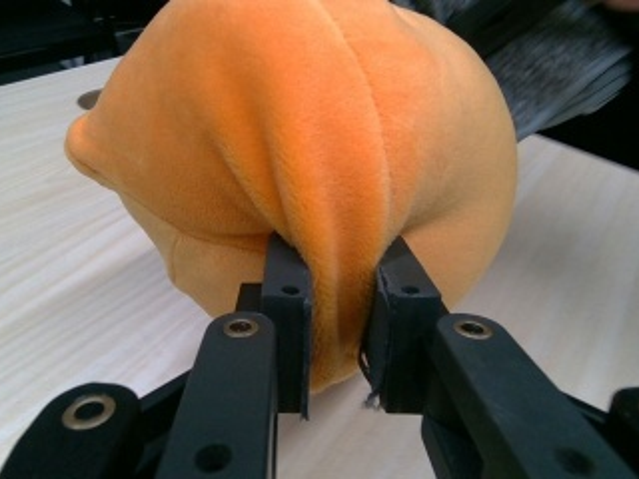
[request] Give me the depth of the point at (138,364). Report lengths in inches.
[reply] approximately 7.4 in
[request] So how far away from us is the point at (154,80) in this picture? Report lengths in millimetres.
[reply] approximately 85 mm
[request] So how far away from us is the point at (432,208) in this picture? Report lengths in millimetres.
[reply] approximately 96 mm
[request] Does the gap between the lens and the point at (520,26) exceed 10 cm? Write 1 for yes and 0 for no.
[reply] 1
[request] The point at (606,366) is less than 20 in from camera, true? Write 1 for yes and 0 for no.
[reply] 1
